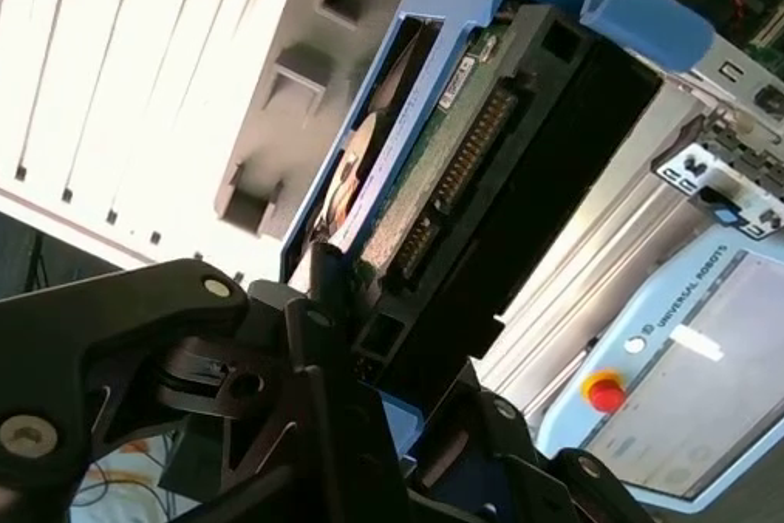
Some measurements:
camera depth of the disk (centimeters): 11.9
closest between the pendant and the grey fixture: grey fixture
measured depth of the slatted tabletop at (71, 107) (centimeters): 47.7
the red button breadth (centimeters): 4.0
